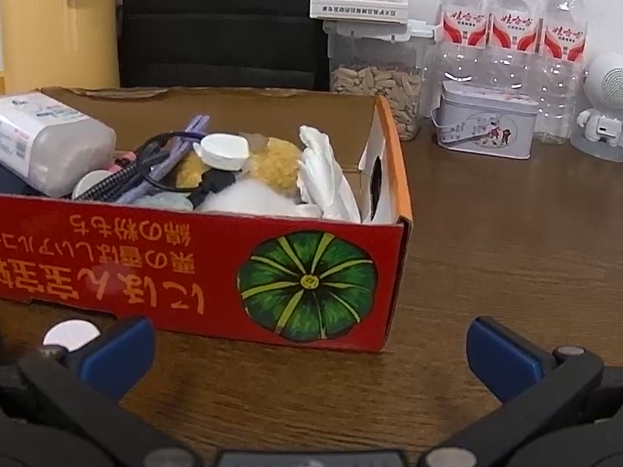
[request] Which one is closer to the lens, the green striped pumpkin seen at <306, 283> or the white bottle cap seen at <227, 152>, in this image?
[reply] green striped pumpkin
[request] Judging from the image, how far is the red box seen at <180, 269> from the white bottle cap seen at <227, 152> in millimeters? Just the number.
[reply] 79
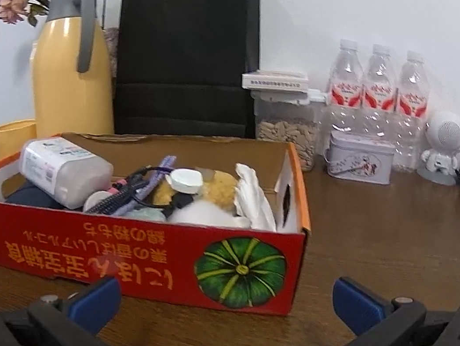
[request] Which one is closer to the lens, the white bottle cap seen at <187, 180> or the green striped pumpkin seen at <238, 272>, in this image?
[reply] green striped pumpkin
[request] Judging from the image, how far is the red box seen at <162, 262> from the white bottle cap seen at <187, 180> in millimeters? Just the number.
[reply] 80
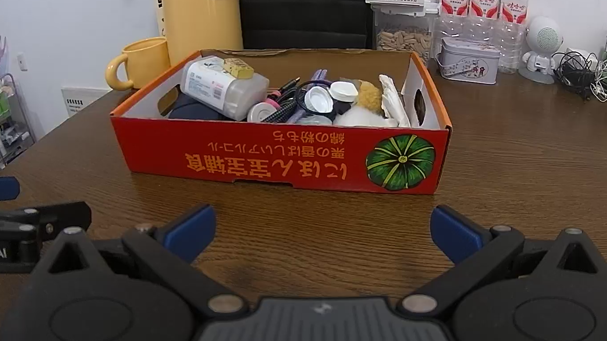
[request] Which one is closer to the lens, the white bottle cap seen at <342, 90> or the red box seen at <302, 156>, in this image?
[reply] red box
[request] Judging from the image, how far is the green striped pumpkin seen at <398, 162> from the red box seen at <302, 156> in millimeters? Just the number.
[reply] 82
